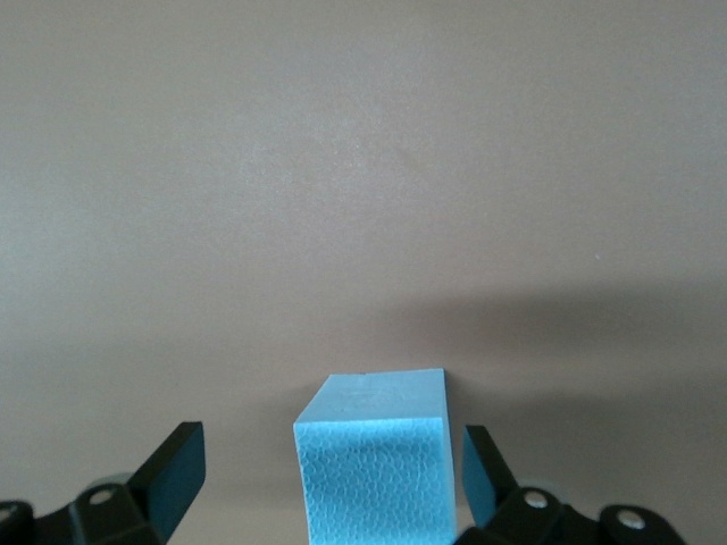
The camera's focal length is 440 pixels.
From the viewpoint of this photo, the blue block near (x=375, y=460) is 0.160m away.
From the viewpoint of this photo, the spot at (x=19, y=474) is 0.267m away.
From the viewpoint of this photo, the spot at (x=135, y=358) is 0.248m away.
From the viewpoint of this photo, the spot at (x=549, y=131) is 0.205m away.
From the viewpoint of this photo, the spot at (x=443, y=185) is 0.215m away.
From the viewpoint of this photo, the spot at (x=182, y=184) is 0.235m away.
